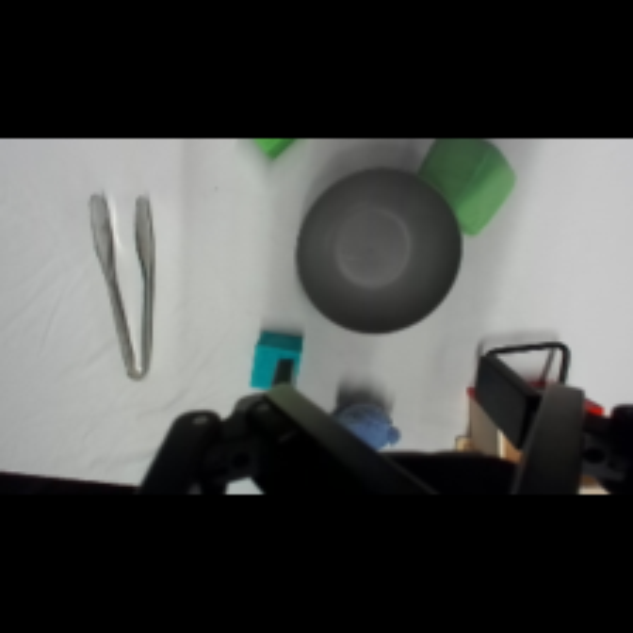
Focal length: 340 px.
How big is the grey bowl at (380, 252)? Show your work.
Real size ~ 17.6 cm
Edges: (321, 310), (437, 194)
Size in pixels = sqrt((437 - 321)**2 + (310 - 194)**2) = 164 px
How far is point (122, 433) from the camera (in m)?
0.497
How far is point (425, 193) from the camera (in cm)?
36.3
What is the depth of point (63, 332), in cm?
45.6
